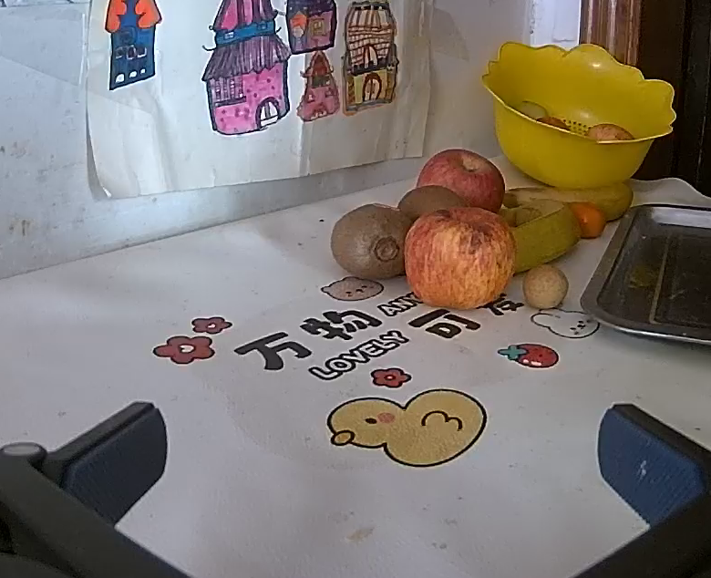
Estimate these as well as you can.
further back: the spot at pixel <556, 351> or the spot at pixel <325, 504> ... spot at pixel <556, 351>
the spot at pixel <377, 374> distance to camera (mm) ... 330
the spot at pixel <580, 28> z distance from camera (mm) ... 754
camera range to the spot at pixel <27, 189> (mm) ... 395
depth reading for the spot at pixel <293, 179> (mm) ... 556
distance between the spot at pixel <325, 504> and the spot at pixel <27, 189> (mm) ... 290
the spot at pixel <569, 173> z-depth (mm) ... 655
